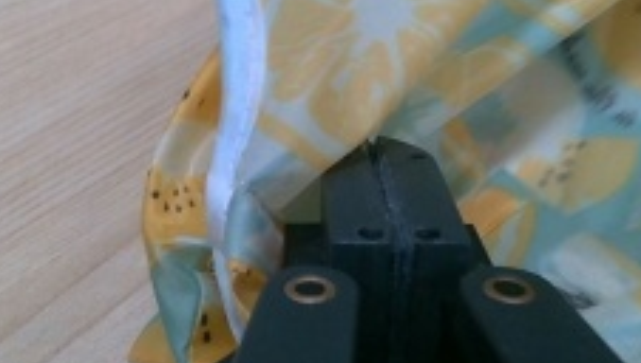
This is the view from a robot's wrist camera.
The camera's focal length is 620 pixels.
- How far is it from point (7, 157) over to point (639, 219)?
[A] 144 millimetres
[B] 73 millimetres
- A
- How far is it from point (574, 69) over to point (554, 137)?
[A] 9 millimetres
[B] 4 millimetres
[C] 19 millimetres
- C
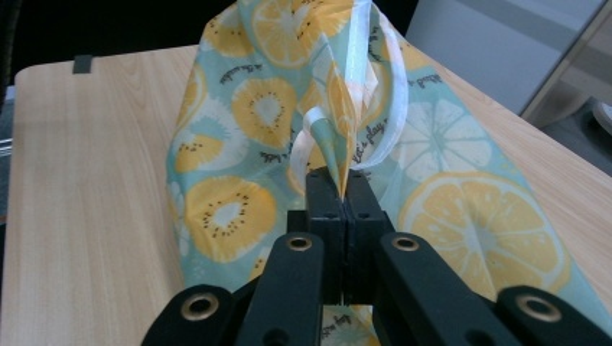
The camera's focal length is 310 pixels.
- How far is it from point (129, 251) over to point (602, 195)?
[A] 234 millimetres
[B] 494 millimetres
- B
- How far is it from point (80, 188) over to point (516, 107)?
[A] 14817 millimetres
[B] 1531 millimetres
[C] 3263 millimetres
[D] 6953 millimetres
- B
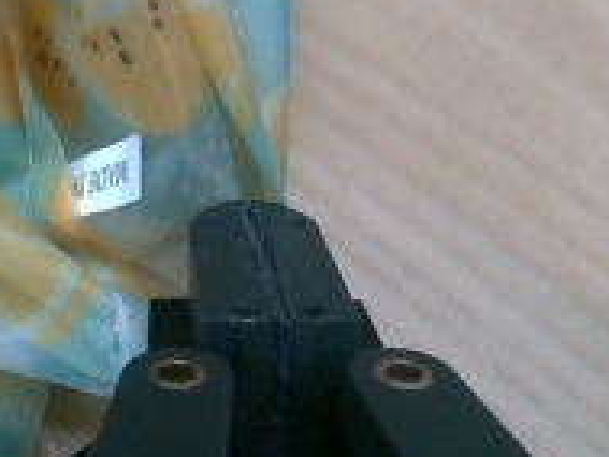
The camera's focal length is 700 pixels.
- How far is it from point (491, 207) over to point (394, 239)?
[A] 137 millimetres
[B] 20 millimetres
[C] 38 millimetres
[D] 72 millimetres
- B
- How far is it from point (130, 17) over to point (111, 242)?
[A] 20 millimetres
[B] 12 millimetres
[C] 34 millimetres
[D] 59 millimetres
- C
